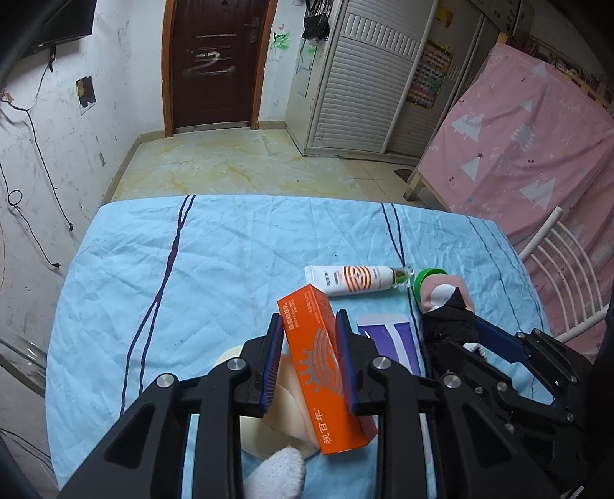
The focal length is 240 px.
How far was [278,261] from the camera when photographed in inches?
7.26

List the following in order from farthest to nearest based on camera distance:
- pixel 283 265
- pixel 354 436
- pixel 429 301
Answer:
1. pixel 283 265
2. pixel 429 301
3. pixel 354 436

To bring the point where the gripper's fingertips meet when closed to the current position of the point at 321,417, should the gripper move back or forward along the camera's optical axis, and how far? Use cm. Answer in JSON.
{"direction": "back", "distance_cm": 3.7}

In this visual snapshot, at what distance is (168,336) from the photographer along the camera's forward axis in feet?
0.426

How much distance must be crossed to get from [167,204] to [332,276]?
0.170m

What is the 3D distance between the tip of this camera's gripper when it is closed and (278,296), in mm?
42

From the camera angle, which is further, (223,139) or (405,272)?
(223,139)

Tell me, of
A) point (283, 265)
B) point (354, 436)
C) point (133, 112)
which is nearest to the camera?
point (354, 436)

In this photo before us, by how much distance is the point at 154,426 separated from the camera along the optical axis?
0.150 ft

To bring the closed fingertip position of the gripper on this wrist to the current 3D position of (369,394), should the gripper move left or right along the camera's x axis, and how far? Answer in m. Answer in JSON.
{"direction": "right", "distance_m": 0.021}

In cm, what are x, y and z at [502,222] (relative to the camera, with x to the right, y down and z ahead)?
(112.2, -22.4, 101.0)

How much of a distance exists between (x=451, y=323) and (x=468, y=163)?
147.9 centimetres

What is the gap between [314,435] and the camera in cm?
9.5

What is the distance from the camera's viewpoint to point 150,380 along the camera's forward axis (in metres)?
0.109

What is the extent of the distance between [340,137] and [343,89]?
1.437ft

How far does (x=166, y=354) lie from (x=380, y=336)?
14.5 cm

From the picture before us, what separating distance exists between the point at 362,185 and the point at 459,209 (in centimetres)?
74.3

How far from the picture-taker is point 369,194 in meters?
1.635

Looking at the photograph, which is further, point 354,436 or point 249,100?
point 249,100

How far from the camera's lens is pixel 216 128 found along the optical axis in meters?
1.876

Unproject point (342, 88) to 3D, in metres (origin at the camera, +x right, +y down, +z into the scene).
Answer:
(0.246, -1.249, 1.351)

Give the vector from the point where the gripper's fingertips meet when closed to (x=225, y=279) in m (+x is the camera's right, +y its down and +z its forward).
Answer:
(-0.061, -0.022, 0.034)

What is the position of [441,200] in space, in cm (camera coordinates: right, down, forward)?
(90.7, -41.5, 138.2)

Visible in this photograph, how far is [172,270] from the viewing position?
0.158 metres

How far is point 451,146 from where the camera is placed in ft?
3.907

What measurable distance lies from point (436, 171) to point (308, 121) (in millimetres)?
999

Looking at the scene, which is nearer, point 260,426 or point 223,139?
point 260,426
